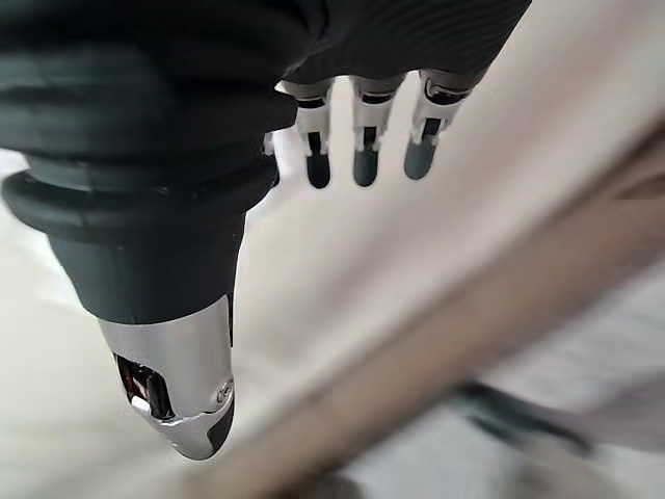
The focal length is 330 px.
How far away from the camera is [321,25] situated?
0.065m

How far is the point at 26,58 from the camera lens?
0.124 ft

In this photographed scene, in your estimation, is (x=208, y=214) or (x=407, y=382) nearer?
(x=208, y=214)

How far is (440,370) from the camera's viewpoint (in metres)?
0.385

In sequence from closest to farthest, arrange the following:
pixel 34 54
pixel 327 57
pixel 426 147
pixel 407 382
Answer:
pixel 34 54
pixel 327 57
pixel 426 147
pixel 407 382

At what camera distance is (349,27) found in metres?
0.071

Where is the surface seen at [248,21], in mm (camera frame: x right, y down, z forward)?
(-10, -36, 48)

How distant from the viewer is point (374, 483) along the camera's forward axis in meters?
0.553

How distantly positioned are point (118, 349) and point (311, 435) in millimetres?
400

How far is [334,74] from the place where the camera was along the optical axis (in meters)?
0.097

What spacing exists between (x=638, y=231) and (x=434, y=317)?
0.237 metres

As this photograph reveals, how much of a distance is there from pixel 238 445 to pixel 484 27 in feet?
1.538

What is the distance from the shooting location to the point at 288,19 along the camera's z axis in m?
0.056

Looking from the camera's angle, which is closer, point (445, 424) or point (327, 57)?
point (327, 57)

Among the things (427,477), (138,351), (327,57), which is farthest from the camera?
(427,477)

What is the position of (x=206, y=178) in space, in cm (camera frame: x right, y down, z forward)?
(-1.8, -1.4, 5.3)

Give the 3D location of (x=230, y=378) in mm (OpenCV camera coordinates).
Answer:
(-23, 29, 84)

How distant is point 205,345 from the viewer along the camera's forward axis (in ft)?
0.228

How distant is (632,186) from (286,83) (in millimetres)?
424

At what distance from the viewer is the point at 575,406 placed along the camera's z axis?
1.634 feet

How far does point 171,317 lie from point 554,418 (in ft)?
2.061

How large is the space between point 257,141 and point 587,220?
42.3 cm

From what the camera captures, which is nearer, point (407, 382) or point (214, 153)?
point (214, 153)
